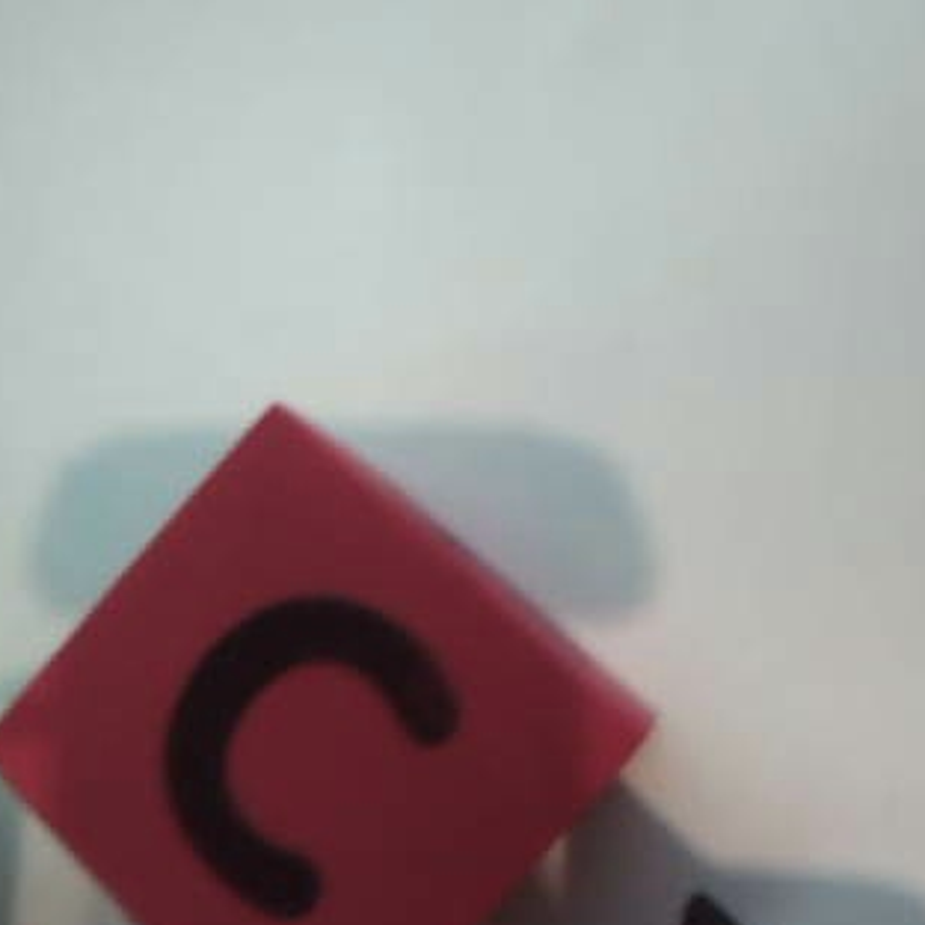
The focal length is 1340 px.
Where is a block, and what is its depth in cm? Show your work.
Pixel: (309, 739)
Endpoints: (117, 583), (487, 912)
Size in pixels = sqrt((487 - 117)^2 + (912 - 583)^2) = 495 px
Physical size ≈ 4.9 cm
Distance = focal length * physical size / size in pixels = 1340 * 4.9 / 495 = 13.3 cm
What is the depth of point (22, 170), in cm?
21.2
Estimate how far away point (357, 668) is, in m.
0.134
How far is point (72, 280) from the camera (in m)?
0.206
